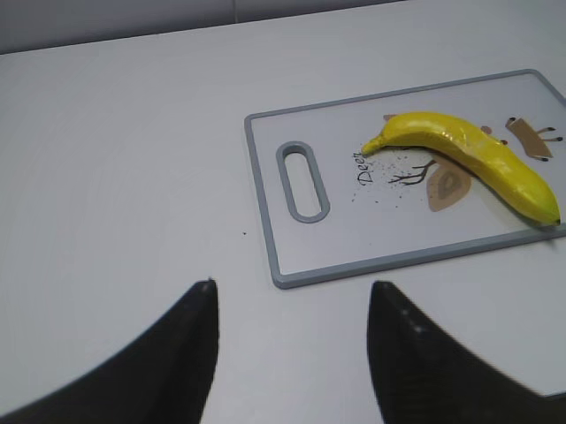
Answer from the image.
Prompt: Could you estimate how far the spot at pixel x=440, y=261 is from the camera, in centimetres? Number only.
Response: 38.5

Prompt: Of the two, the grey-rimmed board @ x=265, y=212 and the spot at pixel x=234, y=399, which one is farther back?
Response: grey-rimmed board @ x=265, y=212

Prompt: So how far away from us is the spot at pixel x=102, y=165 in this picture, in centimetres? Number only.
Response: 48.0

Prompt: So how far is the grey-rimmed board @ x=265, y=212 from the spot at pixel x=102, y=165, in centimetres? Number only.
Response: 19.7

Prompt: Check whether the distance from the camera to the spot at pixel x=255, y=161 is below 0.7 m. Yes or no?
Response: yes

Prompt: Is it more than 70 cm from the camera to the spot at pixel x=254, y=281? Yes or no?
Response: no

